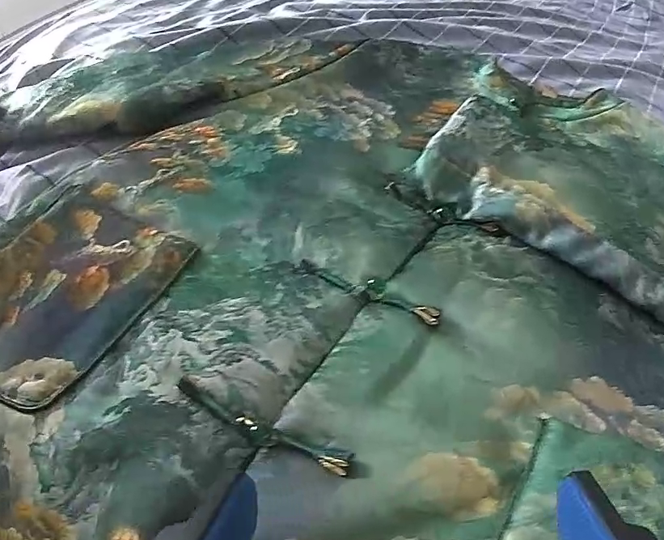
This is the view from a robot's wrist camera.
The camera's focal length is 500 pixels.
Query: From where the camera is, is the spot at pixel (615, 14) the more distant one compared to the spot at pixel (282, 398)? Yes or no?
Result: yes
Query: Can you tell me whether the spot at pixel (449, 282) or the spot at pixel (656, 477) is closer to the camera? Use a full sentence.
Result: Looking at the spot at pixel (449, 282) and the spot at pixel (656, 477), what sits nearer the lens is the spot at pixel (656, 477).
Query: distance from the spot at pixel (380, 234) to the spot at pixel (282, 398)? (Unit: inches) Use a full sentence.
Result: A straight line from the spot at pixel (380, 234) to the spot at pixel (282, 398) would be 4.8 inches long.
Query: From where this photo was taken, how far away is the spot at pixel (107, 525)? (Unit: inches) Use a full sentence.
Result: In this image, the depth of the spot at pixel (107, 525) is roughly 6.3 inches.
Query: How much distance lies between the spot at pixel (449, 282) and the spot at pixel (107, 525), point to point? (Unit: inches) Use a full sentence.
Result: distance from the spot at pixel (449, 282) to the spot at pixel (107, 525) is roughly 8.0 inches
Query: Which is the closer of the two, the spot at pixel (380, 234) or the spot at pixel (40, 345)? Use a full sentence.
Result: In the comparison between the spot at pixel (380, 234) and the spot at pixel (40, 345), the closer to the camera is the spot at pixel (40, 345).
